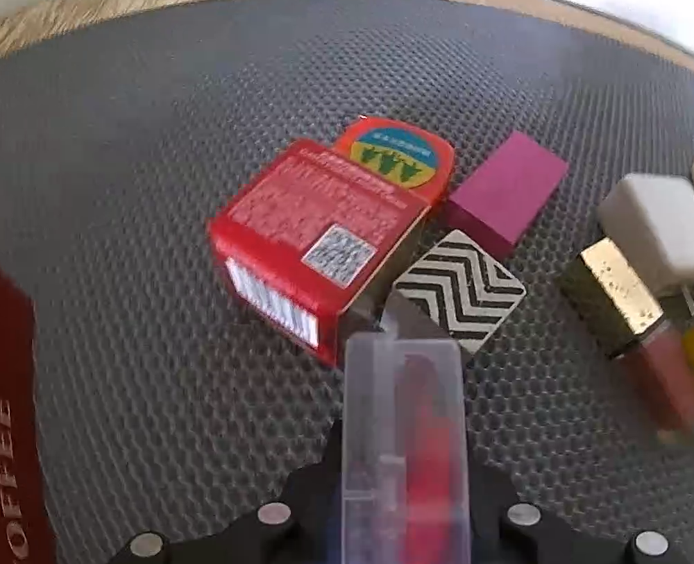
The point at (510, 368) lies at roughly 13.7 cm from the camera.
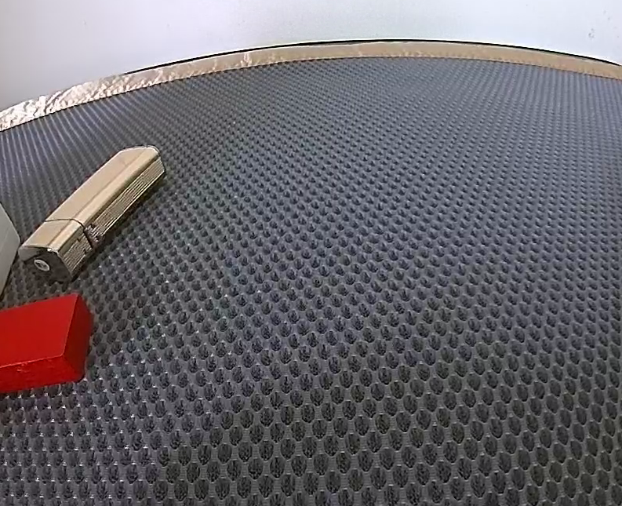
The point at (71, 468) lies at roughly 12.1 cm from the camera.
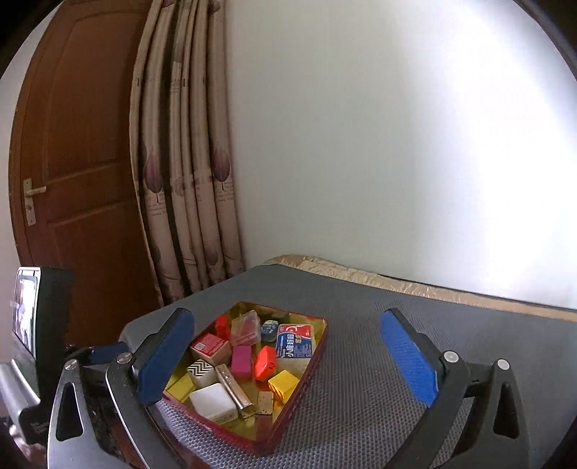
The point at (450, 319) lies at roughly 35.4 cm from the camera.
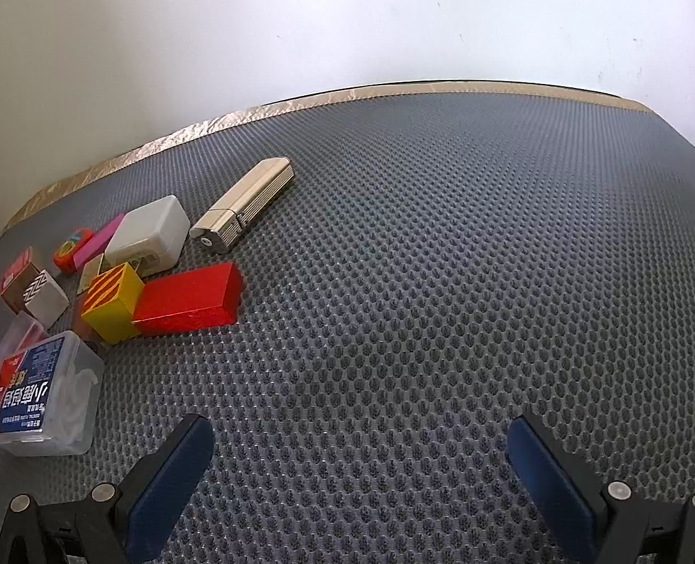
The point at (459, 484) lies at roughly 9.8 cm from the camera.
